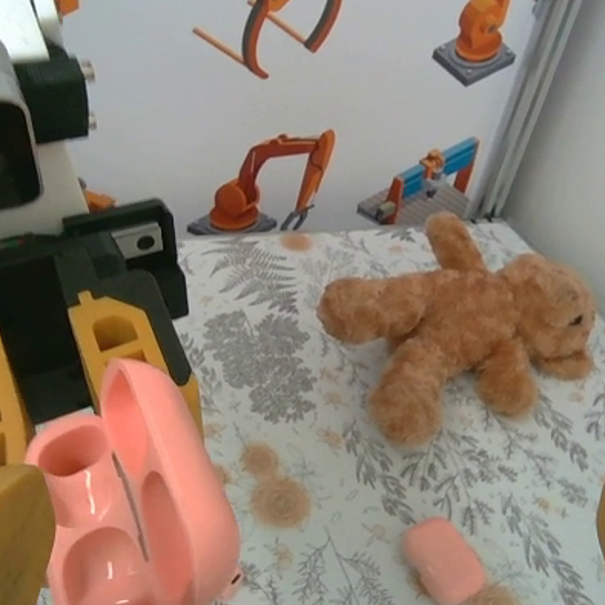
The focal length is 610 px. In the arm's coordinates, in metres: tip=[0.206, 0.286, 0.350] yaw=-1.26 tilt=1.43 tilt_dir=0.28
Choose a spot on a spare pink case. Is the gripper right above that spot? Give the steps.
Spare pink case: pixel (444, 561)
Spot straight below the gripper: below the picture
Gap right in the picture ≈ 0.141 m
Gap up in the picture ≈ 0.180 m
Picture right, in the arm's axes = (cos(yaw), sin(yaw)) = (cos(-1.26), sin(-1.26)) = (0.306, -0.952)
Picture up, in the arm's axes = (-sin(yaw), cos(yaw)) = (0.952, 0.306)
Move = gap right * picture right + gap up * picture up = 0.141 * (0.306, -0.952) + 0.180 * (0.952, 0.306) = (0.215, -0.079) m
Target = tip + move = (0.206, 0.286) + (0.215, -0.079) = (0.421, 0.207) m
Distance to move = sqrt(0.215^2 + (-0.079)^2) = 0.229 m
Lined up (within 0.02 m)? 0.229 >= 0.02, so no
